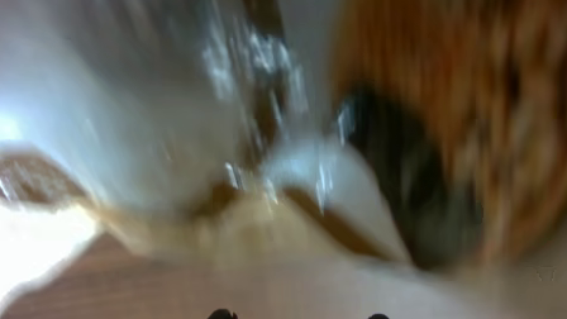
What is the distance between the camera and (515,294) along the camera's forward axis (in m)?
0.13

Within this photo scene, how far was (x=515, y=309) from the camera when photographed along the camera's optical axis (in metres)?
0.13

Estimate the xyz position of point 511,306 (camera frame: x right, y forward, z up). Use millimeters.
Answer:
(77, 131, -50)

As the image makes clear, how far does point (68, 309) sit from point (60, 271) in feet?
0.10

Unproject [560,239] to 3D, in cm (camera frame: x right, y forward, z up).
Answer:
(7.6, 10.7, -2.2)

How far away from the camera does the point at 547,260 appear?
11.3 centimetres

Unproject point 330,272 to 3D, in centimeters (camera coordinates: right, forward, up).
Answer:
(1.5, 12.9, -3.6)

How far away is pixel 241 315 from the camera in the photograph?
0.16m

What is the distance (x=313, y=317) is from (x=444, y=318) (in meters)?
0.05

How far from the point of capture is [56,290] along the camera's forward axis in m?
0.16

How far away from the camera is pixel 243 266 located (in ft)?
0.43

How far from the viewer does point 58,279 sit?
15.2 cm

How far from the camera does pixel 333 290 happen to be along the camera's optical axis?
0.14 meters

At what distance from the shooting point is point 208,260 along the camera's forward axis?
13.3 centimetres
